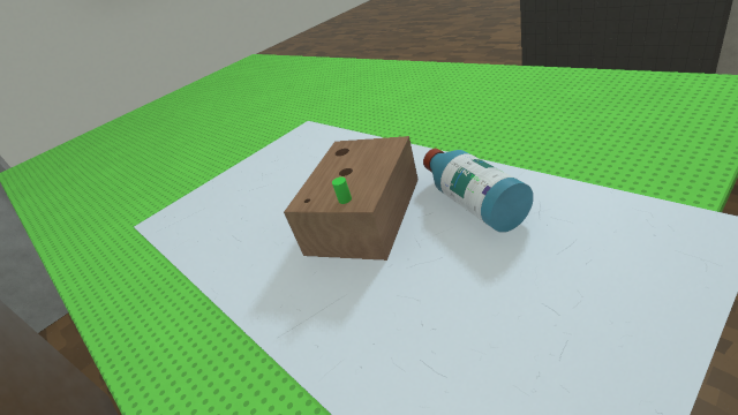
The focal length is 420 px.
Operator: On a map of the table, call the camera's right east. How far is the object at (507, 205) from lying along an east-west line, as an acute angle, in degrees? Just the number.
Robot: 63
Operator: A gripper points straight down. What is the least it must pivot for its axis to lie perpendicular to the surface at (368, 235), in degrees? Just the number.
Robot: 90
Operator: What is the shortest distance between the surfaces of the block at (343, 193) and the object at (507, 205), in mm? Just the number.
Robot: 13
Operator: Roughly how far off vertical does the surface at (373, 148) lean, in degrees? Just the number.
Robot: 90
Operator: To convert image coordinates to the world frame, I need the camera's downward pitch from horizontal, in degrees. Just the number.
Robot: 35
